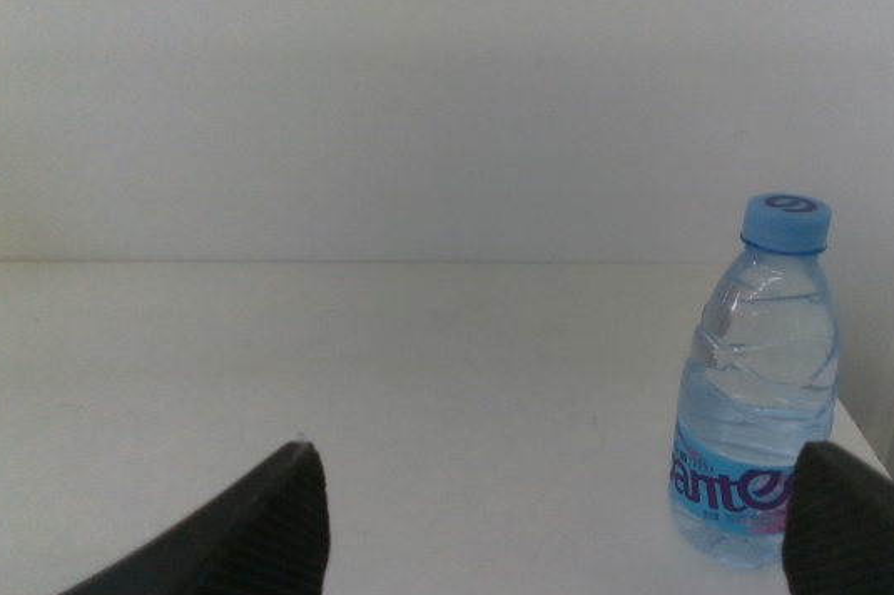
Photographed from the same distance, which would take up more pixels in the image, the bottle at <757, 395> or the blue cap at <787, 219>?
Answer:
the bottle
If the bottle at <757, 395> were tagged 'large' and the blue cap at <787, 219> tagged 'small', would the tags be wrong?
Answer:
no
